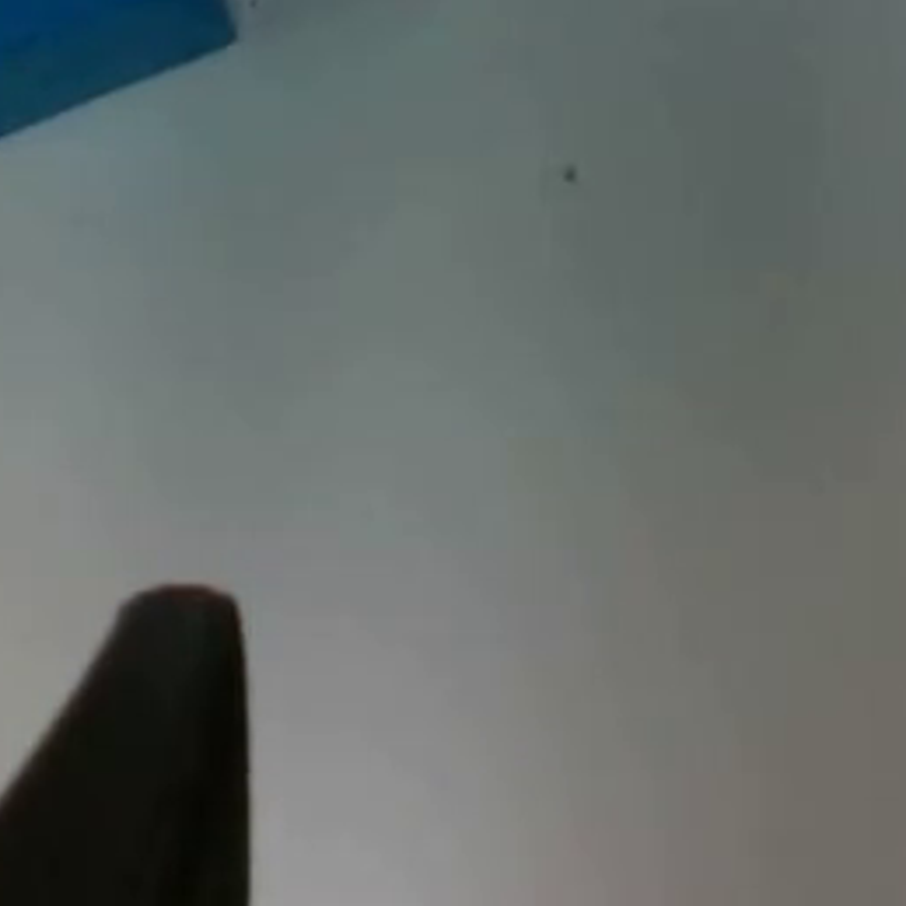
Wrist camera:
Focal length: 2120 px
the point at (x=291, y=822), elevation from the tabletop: 0.000 m
